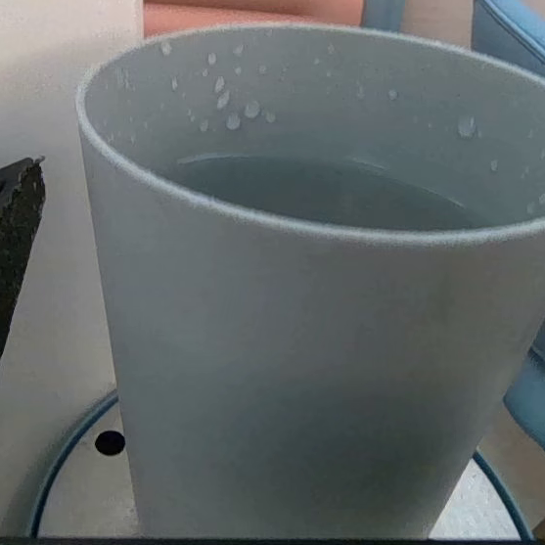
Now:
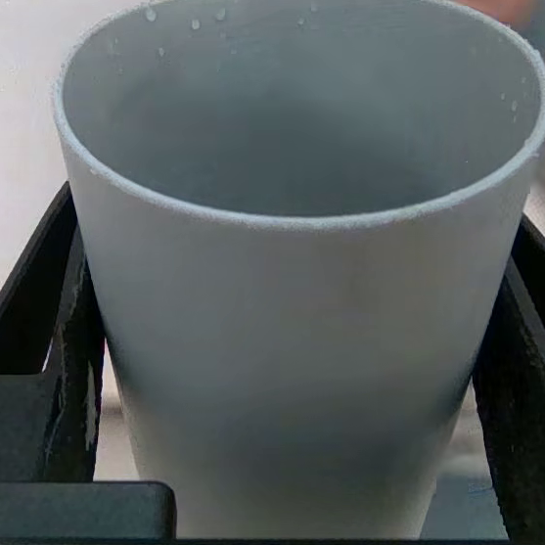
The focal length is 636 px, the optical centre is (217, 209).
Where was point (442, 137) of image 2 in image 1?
moved
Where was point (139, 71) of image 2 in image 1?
moved
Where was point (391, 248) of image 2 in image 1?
on the gripper
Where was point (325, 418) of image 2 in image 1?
on the gripper
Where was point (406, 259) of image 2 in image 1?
on the gripper
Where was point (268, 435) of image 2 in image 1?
on the gripper
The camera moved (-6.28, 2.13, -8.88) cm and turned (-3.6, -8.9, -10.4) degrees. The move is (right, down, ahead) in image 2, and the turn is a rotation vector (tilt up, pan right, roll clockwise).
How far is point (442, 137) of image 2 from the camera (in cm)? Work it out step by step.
Match in image 1: it moved, so can't triangulate
Depth ≈ 11.0 cm
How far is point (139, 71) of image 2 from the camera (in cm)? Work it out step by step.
Match in image 1: it moved, so can't triangulate
Depth ≈ 10.8 cm
